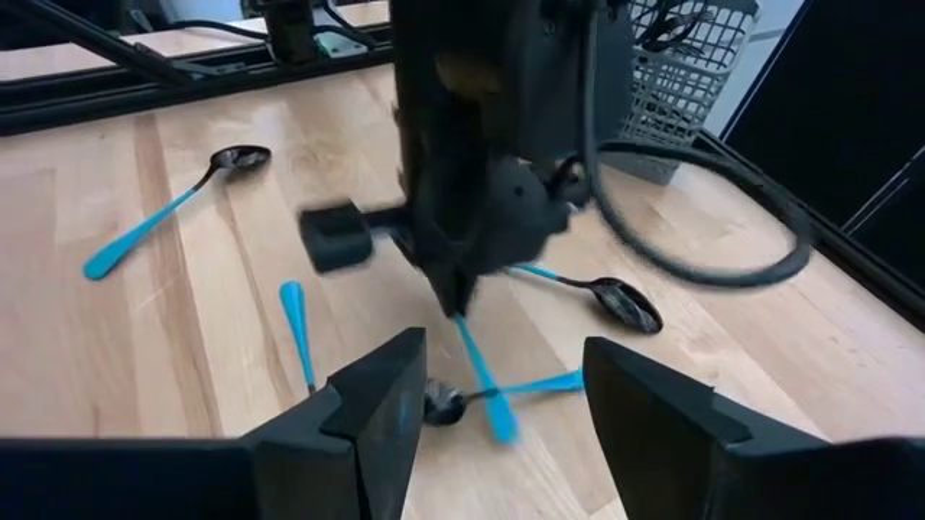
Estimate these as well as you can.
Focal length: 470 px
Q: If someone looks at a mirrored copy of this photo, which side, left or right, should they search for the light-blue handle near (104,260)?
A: Right
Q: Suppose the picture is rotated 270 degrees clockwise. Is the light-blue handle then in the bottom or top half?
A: Bottom
